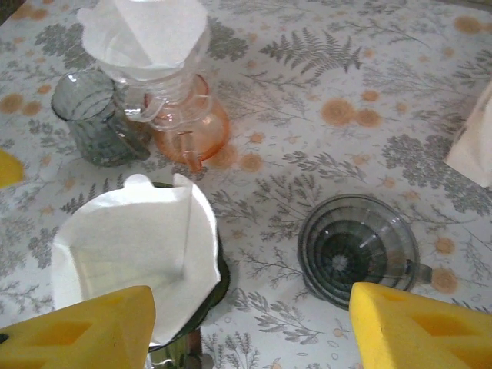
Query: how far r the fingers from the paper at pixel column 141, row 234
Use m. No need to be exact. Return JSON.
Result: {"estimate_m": 0.14}
